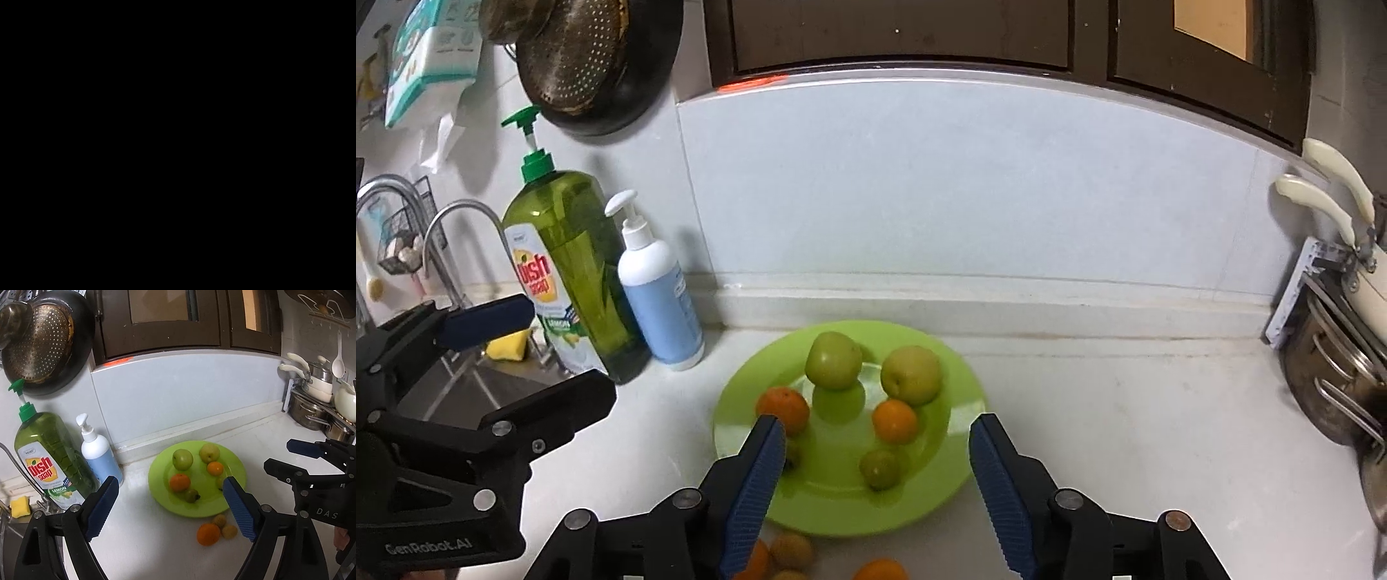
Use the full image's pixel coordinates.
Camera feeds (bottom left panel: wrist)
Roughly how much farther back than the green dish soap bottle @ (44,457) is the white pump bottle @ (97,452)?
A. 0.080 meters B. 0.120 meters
A
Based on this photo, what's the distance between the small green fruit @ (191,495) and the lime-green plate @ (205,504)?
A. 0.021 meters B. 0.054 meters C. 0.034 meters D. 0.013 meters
C
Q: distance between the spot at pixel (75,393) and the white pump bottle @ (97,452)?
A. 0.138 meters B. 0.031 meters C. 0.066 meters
A
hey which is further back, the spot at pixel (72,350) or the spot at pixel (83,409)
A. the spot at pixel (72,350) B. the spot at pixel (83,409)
B
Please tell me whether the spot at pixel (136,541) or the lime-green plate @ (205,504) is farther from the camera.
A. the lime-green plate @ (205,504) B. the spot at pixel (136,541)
A
